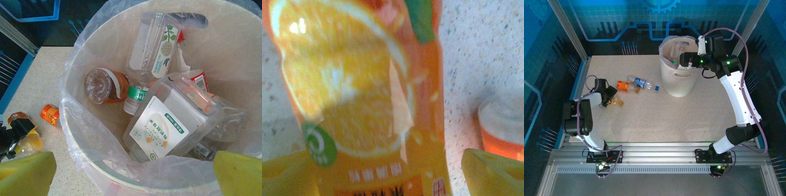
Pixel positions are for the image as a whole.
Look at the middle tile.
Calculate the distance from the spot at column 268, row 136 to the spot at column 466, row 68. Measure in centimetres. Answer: The distance is about 14.2 cm.
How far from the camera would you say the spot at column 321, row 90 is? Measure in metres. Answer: About 0.060 m.
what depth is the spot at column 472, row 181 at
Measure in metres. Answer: 0.081 m or so.
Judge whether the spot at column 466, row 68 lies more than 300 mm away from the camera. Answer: No.
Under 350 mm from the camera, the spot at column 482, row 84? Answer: Yes.
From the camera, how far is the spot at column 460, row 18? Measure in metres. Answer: The depth is 0.124 m.
